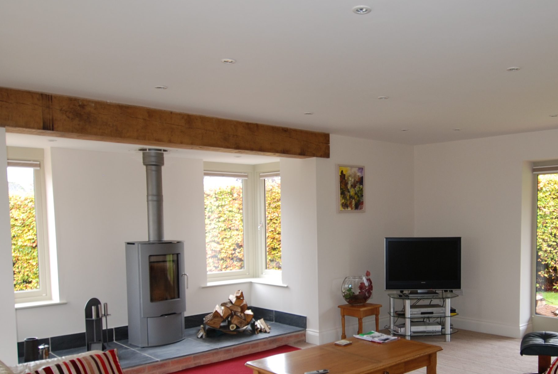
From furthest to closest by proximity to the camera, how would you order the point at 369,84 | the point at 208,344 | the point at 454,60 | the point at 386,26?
the point at 208,344
the point at 369,84
the point at 454,60
the point at 386,26

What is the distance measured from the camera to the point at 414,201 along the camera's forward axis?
24.1 ft

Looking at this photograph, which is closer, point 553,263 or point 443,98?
point 443,98

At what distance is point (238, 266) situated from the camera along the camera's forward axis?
7790mm

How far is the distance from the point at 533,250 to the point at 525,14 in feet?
14.7

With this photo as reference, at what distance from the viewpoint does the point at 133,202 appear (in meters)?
6.68

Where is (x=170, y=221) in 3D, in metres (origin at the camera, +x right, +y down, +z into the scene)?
(-1.30, 0.47, 6.99)

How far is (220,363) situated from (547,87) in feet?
13.4

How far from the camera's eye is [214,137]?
530 centimetres

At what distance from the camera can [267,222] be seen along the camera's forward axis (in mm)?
7880

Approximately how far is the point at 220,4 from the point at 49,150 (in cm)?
427

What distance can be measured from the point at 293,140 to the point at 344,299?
2014 mm

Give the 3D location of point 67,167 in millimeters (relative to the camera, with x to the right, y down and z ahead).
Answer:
(-2226, -160, 6282)

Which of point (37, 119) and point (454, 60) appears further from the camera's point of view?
point (37, 119)

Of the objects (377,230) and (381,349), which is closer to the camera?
(381,349)

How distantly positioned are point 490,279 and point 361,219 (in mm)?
1779

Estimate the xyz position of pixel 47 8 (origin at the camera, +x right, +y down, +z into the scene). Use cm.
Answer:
(-100, -77, 271)

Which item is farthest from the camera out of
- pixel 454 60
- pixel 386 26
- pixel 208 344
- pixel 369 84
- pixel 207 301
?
pixel 207 301

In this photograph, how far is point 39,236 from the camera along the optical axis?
6326 millimetres

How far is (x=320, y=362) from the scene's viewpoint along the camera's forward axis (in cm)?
373

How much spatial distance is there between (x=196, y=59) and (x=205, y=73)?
30cm

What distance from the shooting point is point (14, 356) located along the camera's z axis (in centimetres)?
421

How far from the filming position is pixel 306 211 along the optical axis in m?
6.40
